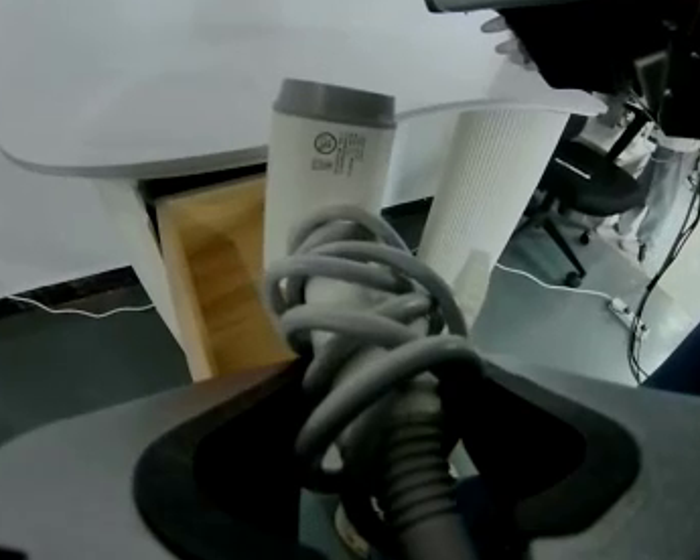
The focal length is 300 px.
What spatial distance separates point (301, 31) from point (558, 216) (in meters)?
1.320

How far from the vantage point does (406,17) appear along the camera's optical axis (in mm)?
679

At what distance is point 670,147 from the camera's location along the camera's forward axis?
116.0cm

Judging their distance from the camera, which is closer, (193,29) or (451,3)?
(451,3)

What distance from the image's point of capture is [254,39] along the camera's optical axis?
61.0 cm

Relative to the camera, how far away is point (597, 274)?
1161 mm

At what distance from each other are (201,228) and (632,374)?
141.4cm

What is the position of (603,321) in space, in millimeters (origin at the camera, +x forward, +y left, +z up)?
(1022, -1017, -218)

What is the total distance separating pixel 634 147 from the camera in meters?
1.307

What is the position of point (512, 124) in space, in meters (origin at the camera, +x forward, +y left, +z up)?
(0.595, -0.384, 0.359)

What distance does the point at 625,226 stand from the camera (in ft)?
5.518

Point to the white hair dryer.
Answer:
(329, 177)

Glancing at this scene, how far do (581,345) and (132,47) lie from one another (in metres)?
1.664

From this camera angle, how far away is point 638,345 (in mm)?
935

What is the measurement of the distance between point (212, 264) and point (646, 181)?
2.369 metres

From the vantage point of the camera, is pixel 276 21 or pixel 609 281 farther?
pixel 609 281

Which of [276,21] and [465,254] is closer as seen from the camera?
[276,21]

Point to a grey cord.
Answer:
[364,309]

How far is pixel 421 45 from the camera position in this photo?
2.495 feet

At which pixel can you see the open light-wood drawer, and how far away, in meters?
[226,270], 0.434 meters
